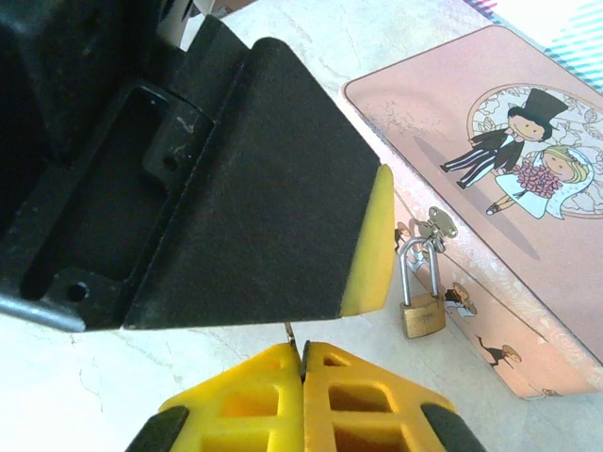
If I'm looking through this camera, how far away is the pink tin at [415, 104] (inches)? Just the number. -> 10.2
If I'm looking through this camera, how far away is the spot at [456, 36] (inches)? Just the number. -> 17.5
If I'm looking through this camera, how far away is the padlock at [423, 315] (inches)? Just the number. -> 9.9
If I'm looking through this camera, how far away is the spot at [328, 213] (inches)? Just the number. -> 2.9
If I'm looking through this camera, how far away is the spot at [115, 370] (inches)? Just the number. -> 9.6
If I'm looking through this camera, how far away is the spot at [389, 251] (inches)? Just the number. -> 3.4
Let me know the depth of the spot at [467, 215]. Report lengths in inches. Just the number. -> 8.6
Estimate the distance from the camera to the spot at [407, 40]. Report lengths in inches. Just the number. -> 17.2
